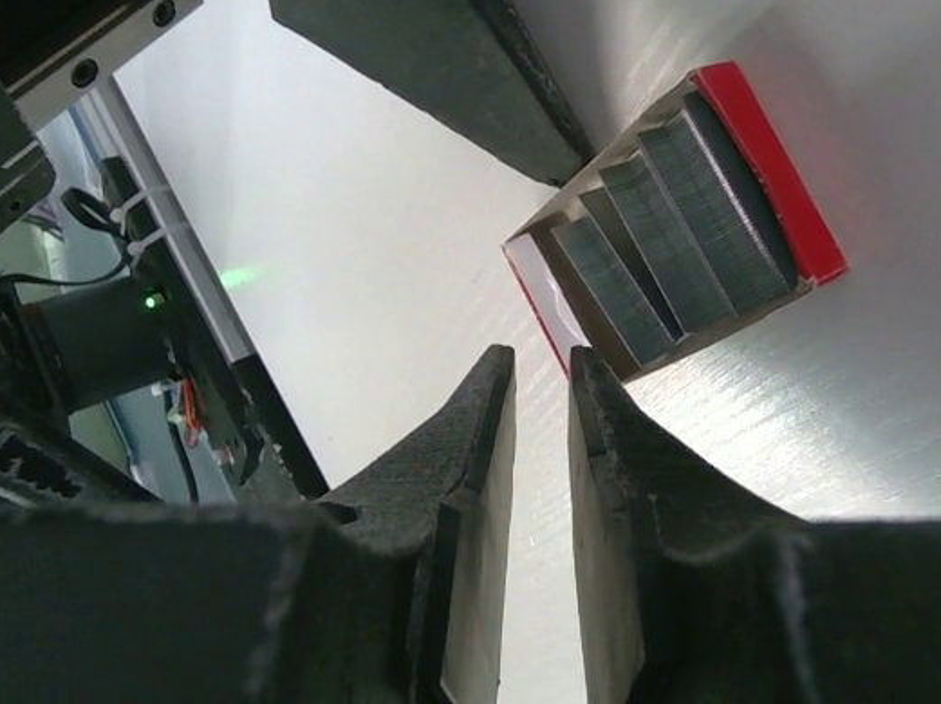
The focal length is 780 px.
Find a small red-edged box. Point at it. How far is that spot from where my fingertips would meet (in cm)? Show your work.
Where the fingertips would meet: at (539, 361), depth ≈ 14.9 cm
Small red-edged box: at (560, 305), depth ≈ 16.2 cm
Forward = object depth − fingertip depth = 16.2 − 14.9 = 1.3 cm
Right of the fingertips ≈ 0.4 cm
Down from the fingertips ≈ -1.0 cm
Total distance = √(forward² + right² + down²) = √(1.3² + 0.4² + (-1.0)²) = 1.7 cm
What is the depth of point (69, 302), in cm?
40.6
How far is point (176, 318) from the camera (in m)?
0.42
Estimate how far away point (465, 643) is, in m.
0.06
